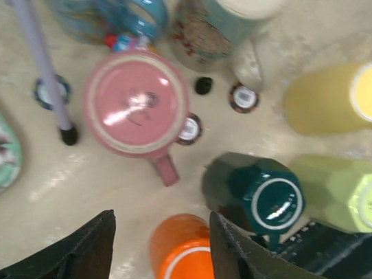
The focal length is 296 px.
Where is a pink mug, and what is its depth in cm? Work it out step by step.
Pixel: (136, 103)
Edge pixels: (92, 75), (181, 132)
Span in the image = sqrt((181 - 92)^2 + (132 - 75)^2) = 106 px
Physical span ≈ 8.0 cm
Depth = focal length * physical span / span in the image = 296 * 8.0 / 106 = 22.3 cm
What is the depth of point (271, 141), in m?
0.373
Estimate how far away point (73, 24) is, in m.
0.287
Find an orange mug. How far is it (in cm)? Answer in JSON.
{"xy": [184, 272], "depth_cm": 28.3}
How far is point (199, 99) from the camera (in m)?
0.353
